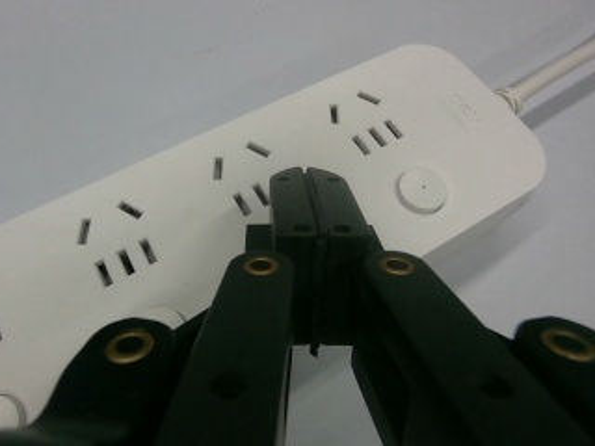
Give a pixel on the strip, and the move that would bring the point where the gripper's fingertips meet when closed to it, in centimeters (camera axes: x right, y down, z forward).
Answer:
(162,186), offset (-3.9, -0.6, 1.0)

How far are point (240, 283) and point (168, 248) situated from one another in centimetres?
4.6

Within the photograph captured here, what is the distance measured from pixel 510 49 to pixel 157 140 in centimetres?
16.9

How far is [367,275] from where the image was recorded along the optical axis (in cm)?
7.7

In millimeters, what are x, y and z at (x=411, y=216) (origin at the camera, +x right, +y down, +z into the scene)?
(33, -2, 120)

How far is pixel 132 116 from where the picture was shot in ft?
0.542

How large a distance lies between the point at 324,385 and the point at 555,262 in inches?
3.74

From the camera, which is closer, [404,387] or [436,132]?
[404,387]

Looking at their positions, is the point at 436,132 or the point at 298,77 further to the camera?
the point at 298,77

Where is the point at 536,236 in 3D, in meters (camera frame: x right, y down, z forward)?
(0.088, 0.005, 0.154)

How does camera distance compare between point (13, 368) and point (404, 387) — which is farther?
point (13, 368)

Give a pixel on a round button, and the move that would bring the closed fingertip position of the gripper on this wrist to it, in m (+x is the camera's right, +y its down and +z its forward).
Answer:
(423,186), offset (0.039, -0.006, 0.015)

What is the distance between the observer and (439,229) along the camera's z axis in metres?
0.119

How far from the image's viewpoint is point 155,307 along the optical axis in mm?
102

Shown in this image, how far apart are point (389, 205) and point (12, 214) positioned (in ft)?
0.441

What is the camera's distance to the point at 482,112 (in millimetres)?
138

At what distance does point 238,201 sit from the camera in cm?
11.9

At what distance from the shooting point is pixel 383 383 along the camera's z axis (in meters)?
0.072

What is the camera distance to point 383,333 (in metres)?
0.071
